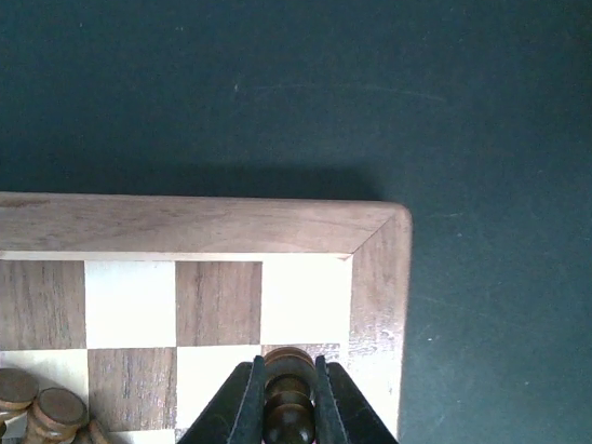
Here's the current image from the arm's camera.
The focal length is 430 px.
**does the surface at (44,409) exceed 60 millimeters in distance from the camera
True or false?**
true

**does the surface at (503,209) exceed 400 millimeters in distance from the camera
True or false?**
false

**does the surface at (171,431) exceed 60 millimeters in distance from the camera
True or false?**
true

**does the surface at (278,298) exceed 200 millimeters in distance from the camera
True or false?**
false

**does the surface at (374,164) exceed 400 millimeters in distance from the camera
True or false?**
false

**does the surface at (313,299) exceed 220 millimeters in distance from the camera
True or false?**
false

